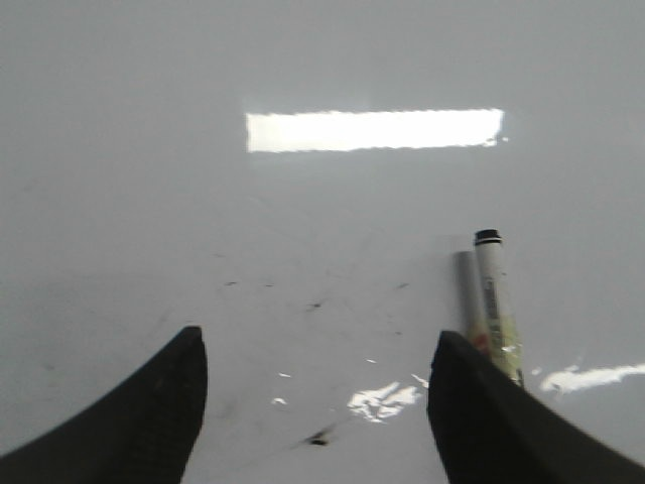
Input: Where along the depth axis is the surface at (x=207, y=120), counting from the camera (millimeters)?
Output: The surface at (x=207, y=120) sits about 298 mm away.
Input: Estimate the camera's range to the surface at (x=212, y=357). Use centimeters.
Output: The depth is 26.1 cm.
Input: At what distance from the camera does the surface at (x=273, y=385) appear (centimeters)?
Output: The camera is 26.3 cm from the surface at (x=273, y=385).
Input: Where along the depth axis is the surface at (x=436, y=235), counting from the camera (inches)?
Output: Estimated at 12.0 in.
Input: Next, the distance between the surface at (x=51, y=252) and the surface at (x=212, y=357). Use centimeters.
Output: approx 10.0 cm
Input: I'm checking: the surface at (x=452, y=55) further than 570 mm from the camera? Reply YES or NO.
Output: NO
